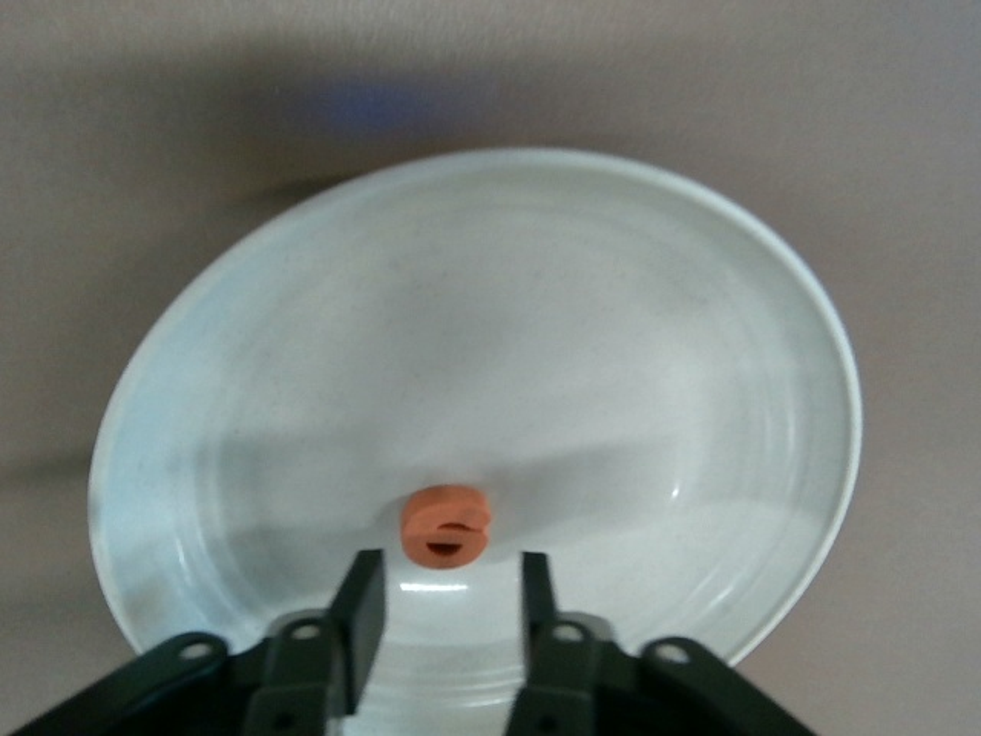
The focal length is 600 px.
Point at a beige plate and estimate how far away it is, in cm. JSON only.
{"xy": [613, 339], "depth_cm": 15.9}
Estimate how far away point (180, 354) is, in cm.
12.6
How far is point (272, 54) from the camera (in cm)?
12.2
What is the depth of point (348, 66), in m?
0.125
